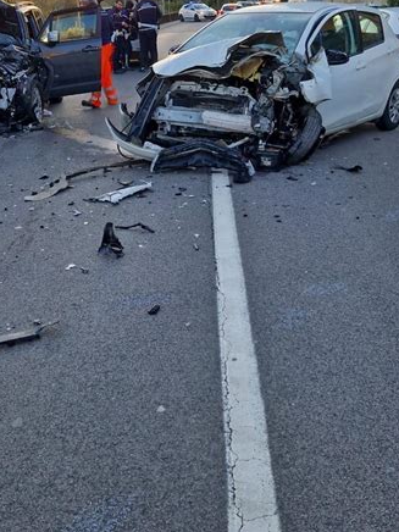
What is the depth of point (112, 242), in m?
5.453
